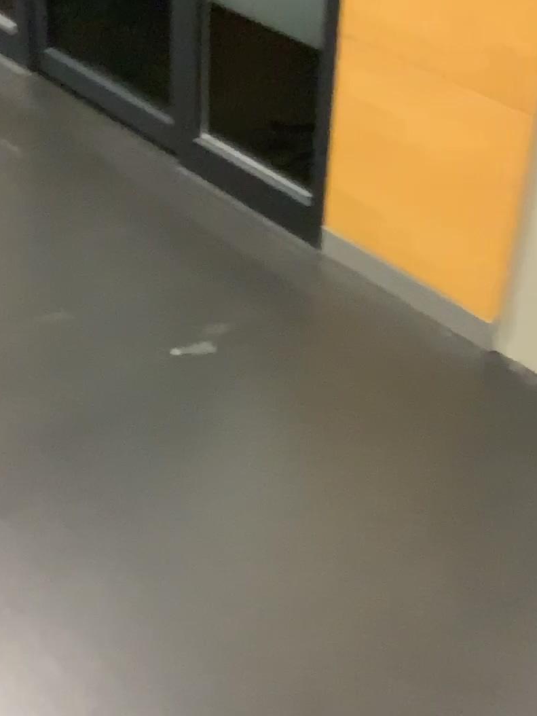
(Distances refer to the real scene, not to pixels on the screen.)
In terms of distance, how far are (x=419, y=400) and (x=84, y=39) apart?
233 centimetres

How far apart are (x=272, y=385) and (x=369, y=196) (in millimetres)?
644

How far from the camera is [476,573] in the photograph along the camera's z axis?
75.6 inches

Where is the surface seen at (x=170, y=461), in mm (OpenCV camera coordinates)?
(-189, 202, 2139)

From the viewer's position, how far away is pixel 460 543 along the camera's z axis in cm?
198

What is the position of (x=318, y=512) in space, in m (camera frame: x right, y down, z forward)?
(0.09, 0.29, 2.04)

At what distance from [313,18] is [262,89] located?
926 mm

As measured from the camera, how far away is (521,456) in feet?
7.24

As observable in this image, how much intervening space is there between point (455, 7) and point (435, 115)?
248 millimetres

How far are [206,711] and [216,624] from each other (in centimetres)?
18

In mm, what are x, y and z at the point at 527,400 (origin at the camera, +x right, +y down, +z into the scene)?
(571, 94, 2374)

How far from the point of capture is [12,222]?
116 inches

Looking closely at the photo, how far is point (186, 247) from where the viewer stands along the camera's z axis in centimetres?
289

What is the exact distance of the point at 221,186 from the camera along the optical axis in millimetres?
3151

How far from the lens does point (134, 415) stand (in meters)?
2.26

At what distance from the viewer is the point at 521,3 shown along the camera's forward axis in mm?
2173

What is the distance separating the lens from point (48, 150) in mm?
3330
